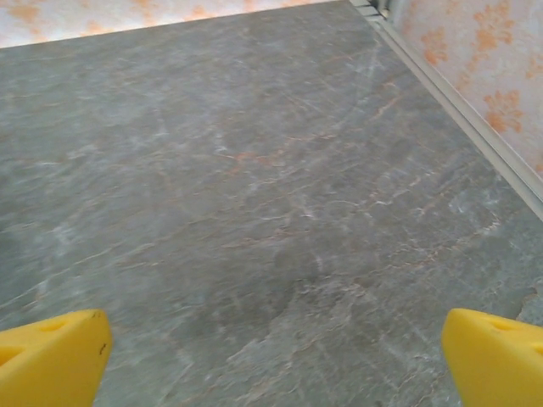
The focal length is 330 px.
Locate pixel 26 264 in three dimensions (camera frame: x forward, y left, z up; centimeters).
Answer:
(23.4, 17.7, -4.5)

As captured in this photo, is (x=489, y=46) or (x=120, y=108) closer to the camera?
(x=120, y=108)

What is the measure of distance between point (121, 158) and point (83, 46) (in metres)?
0.21

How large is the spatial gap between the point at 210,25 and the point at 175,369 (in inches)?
15.95

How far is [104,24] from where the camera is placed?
43.8 centimetres

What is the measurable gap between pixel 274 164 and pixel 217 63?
16.9cm

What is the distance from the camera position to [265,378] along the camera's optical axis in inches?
7.48

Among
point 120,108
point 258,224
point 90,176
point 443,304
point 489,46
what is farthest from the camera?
point 489,46

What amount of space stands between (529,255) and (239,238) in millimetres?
207

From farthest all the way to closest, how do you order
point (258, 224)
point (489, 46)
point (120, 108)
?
point (489, 46)
point (120, 108)
point (258, 224)

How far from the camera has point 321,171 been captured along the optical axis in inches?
11.04

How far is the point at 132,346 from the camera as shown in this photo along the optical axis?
0.660 feet

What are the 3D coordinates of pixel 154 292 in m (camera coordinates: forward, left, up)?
(0.221, 0.080, -0.061)

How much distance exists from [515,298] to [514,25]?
278mm

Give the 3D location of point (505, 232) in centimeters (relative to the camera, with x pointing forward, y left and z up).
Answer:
(24.3, -17.1, -2.4)

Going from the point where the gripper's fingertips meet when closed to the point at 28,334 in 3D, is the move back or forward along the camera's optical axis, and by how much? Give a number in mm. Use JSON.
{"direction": "back", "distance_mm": 17}

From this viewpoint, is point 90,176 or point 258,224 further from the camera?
point 90,176

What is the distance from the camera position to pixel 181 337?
204mm

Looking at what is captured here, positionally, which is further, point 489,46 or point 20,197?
point 489,46

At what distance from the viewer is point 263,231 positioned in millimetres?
247

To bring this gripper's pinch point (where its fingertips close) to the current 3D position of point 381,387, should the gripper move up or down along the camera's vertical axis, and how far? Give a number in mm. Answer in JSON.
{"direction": "down", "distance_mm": 71}

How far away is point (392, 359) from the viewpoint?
19.5cm

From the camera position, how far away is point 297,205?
0.855 ft

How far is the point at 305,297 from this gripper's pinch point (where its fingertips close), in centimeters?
12.9

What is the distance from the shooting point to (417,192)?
266 mm

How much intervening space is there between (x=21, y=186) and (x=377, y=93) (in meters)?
0.34

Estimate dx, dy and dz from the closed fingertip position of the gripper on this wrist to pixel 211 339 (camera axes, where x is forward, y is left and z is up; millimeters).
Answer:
(110, 39, -50)
